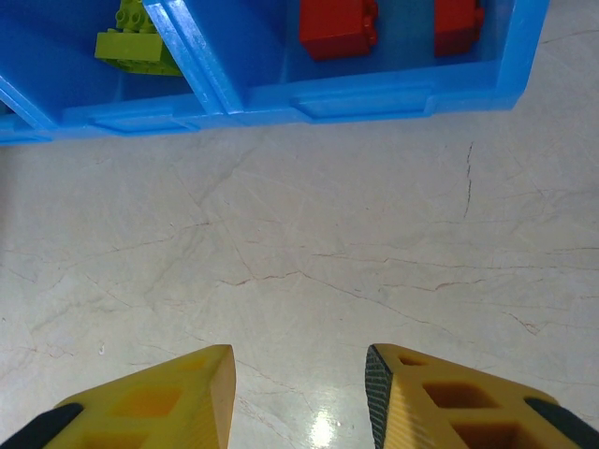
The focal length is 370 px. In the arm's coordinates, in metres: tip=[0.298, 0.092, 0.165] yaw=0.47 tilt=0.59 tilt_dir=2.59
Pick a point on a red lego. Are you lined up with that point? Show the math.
Red lego: pixel (335, 27)
Going straight down, the gripper lands at: (379, 287)
Offset right in the picture ≈ -0.016 m
Offset up in the picture ≈ 0.154 m
Picture right, in the arm's axes = (cos(yaw), sin(yaw)) = (cos(0.47), sin(0.47)) = (0.892, 0.453)
Picture up, in the arm's axes = (-sin(yaw), cos(yaw)) = (-0.453, 0.892)
Move = offset right × picture right + offset up × picture up = -0.016 × (0.892, 0.453) + 0.154 × (-0.453, 0.892) = (-0.084, 0.130) m
New position = tip + move = (0.298, 0.092) + (-0.084, 0.130) = (0.214, 0.222) m
Length of the move = √((-0.084)² + 0.130²) = 0.155 m
Lined up (within 0.02 m)? 0.155 ≥ 0.02, so no
